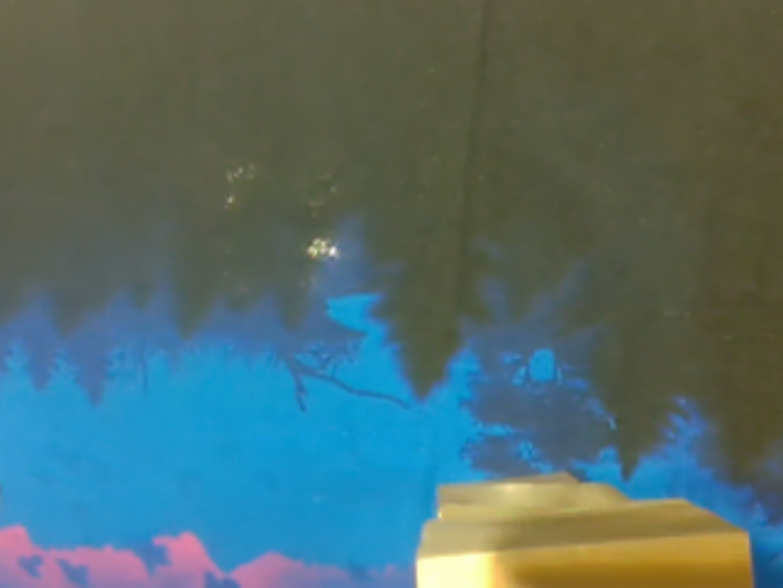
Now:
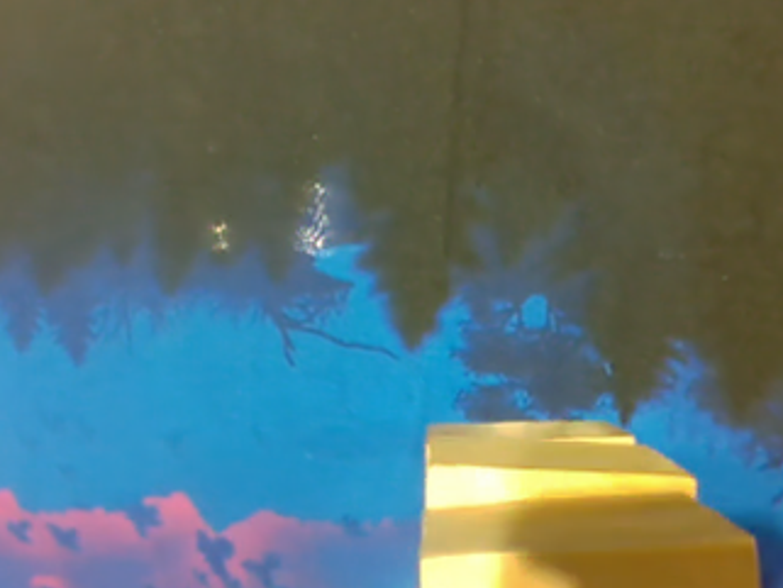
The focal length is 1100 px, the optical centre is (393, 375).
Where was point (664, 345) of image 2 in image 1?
[668, 401]
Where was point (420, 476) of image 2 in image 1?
[427, 518]
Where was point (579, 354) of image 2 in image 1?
[584, 408]
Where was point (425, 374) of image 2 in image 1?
[434, 423]
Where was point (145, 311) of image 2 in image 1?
[161, 354]
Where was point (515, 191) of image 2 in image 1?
[526, 247]
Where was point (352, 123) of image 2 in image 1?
[369, 177]
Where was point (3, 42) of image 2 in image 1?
[32, 90]
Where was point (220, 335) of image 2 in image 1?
[234, 379]
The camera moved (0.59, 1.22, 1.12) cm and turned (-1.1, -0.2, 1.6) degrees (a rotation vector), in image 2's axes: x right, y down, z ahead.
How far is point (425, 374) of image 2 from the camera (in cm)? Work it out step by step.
Match in image 1: (434, 423)
Lens distortion: small
With the camera's turn undone = (434, 423) rotated by (1.1, 0.2, -1.6) degrees = (439, 401)
Shift in y = 401 - 374 = 27 px
Pixels from centre = 401 - 375 = 26 px
Depth = (focal length * move down - pixels from centre * move ahead) / shift = (1100 * 1.22 - 26 * 1.12) / 27 = (1342 - 29.12) / 27 = 1312.88 / 27 = 48.6 cm
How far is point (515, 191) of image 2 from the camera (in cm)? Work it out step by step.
Match in image 1: (526, 247)
Lens distortion: small
With the camera's turn undone = (526, 247) rotated by (1.1, 0.2, -1.6) degrees = (526, 222)
Shift in y = 222 - 191 = 31 px
Pixels from centre = 222 - 375 = -153 px
Depth = (focal length * move down - pixels from centre * move ahead) / shift = (1100 * 1.22 - (-153) * 1.12) / 31 = (1342 - (-171.36)) / 31 = 1513.36 / 31 = 48.8 cm
